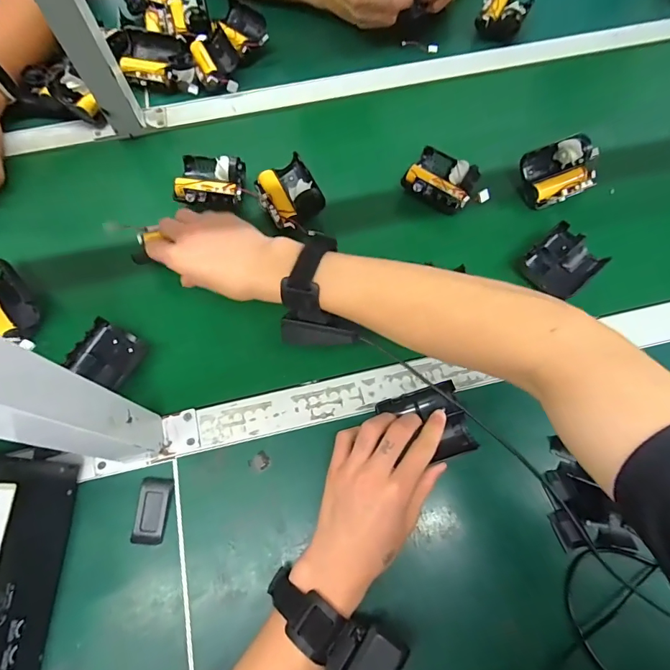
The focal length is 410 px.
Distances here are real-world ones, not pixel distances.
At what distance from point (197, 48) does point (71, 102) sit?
7.48 inches

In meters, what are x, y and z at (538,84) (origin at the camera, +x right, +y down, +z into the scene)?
(0.451, -0.554, 0.902)

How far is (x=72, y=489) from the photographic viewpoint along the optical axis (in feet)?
1.222

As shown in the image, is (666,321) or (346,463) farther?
(666,321)

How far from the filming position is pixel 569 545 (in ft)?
1.165

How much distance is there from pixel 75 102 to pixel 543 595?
30.34 inches

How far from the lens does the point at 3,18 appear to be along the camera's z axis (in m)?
0.539

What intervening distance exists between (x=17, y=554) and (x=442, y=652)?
1.138 ft

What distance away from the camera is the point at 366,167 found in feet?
2.957

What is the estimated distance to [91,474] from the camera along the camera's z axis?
1.272 feet

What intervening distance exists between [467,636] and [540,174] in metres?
0.499

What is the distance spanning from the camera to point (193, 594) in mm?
351

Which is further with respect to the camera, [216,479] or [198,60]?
[198,60]

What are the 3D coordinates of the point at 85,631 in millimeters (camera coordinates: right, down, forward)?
(-210, 249, 343)

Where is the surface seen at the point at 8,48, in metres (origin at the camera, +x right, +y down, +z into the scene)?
(-0.434, -0.381, 0.542)

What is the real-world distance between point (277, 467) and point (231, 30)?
0.591 m

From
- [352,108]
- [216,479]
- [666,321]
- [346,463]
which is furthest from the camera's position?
[352,108]

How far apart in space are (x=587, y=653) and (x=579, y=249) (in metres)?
0.379

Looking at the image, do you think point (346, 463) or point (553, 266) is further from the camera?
point (553, 266)

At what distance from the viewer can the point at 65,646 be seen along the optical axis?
0.339 meters

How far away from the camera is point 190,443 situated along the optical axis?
0.398m

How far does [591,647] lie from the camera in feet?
1.081

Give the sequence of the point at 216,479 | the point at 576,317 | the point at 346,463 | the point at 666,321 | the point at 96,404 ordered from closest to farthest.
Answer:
the point at 576,317, the point at 96,404, the point at 346,463, the point at 216,479, the point at 666,321
